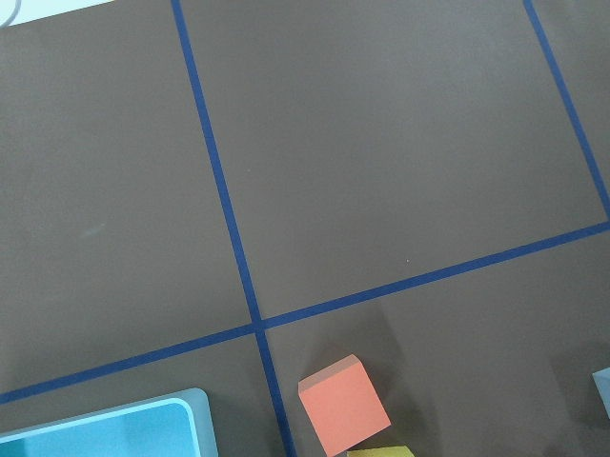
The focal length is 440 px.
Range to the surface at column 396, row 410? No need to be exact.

That's 18 in.

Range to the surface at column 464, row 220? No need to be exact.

That's 19 in.

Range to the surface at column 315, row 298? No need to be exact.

That's 18 in.

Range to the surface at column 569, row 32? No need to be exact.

That's 20 in.

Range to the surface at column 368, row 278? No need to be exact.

That's 18 in.

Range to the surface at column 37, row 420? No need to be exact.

That's 17 in.

